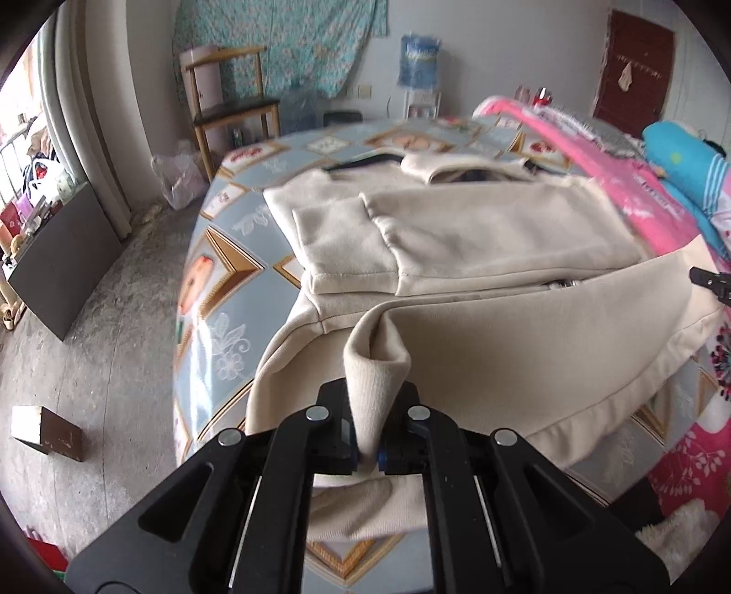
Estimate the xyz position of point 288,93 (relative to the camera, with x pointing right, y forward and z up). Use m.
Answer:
(-0.463, 1.300, 1.152)

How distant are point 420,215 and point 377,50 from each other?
72.58 inches

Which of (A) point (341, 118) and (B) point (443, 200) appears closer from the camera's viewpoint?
(B) point (443, 200)

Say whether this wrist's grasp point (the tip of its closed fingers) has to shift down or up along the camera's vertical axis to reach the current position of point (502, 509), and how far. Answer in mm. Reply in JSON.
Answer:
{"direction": "down", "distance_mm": 21}

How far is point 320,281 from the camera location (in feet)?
0.62

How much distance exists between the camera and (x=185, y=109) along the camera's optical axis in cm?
116.8

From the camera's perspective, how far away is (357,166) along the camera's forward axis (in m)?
0.35

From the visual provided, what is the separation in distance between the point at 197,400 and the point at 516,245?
310mm

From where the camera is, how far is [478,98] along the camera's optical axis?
1696 millimetres

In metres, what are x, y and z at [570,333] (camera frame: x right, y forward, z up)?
(0.122, 0.136, -0.026)

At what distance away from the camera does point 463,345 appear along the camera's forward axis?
13.6 centimetres

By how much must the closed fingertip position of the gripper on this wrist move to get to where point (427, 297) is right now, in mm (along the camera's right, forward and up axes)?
(42, 64, 31)

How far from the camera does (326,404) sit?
0.09 metres

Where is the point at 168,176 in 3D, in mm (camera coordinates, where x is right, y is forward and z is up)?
(-998, 1062, 577)

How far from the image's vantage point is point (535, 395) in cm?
12.6

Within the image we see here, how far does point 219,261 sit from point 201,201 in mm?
1224

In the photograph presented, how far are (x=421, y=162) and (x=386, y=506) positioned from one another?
0.33 m

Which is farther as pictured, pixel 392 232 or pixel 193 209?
pixel 193 209

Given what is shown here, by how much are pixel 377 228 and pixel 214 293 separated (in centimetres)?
15.4

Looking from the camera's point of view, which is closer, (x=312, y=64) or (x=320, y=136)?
(x=320, y=136)

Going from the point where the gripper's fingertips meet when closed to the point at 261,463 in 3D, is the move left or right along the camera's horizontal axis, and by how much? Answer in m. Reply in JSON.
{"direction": "left", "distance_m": 0.031}

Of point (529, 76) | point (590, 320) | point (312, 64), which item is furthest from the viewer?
point (529, 76)

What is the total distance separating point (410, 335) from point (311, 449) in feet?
0.26

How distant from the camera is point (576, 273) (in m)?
0.21

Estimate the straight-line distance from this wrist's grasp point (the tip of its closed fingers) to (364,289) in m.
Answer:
0.08

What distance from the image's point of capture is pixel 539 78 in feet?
5.07

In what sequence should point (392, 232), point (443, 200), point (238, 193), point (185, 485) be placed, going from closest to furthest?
1. point (185, 485)
2. point (392, 232)
3. point (443, 200)
4. point (238, 193)
